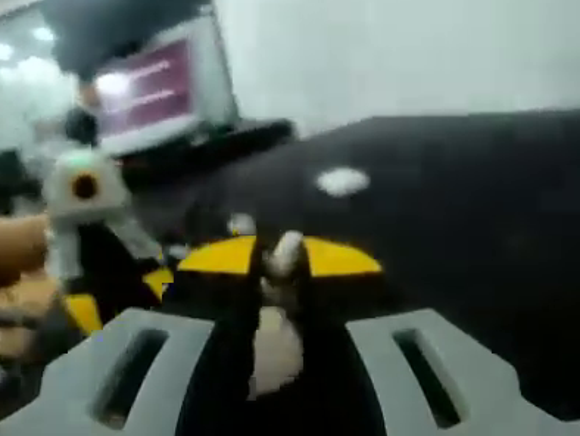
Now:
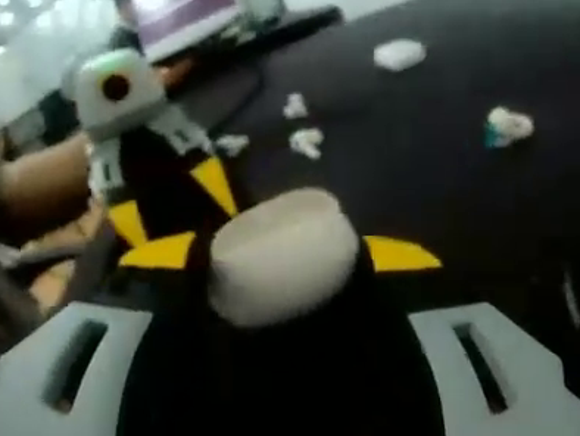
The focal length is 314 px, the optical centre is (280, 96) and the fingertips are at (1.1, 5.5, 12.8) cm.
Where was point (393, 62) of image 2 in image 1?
[338, 187]
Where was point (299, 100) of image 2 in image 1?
[243, 218]
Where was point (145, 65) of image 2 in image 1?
[111, 170]
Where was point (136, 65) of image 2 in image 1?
[105, 170]
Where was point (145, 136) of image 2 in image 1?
[101, 234]
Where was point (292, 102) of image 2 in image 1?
[236, 219]
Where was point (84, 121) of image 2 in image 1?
[49, 208]
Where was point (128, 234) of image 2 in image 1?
[82, 323]
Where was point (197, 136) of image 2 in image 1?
[151, 246]
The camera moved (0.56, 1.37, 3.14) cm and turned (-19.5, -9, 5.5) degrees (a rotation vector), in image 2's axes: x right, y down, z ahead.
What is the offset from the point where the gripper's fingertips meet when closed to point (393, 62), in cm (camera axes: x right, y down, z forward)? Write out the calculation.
Same point in image 1: (338, 187)
Lens distortion: too large to triangulate
Depth ≈ 30.8 cm
Right of the camera ≈ 11.7 cm
Down from the camera ≈ -3.5 cm
Offset = (right, down, depth) − fingertips = (11.7, -3.5, 30.8) − (1.1, 5.5, 12.8) = (10.6, -9.0, 18.0) cm
Between the fingers? no
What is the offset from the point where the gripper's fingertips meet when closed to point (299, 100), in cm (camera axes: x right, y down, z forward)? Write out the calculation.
Same point in image 1: (243, 218)
Lens distortion: small
Without the rotation = (243, 218) rotated by (19.5, 9, -5.5) degrees = (300, 106)
Shift in y = 106 − 100 = 6 px, too small to triangulate
Depth ≈ 30.1 cm
Right of the camera = (x − centre x) × depth ÷ focal length = (299 − 280) × 30.1 ÷ 314 = 1.8 cm
Down from the camera = (y − centre y) × depth ÷ focal length = (100 − 96) × 30.1 ÷ 314 = 0.4 cm
Offset = (right, down, depth) − fingertips = (1.8, 0.4, 30.1) − (1.1, 5.5, 12.8) = (0.7, -5.1, 17.3) cm
Between the fingers? no
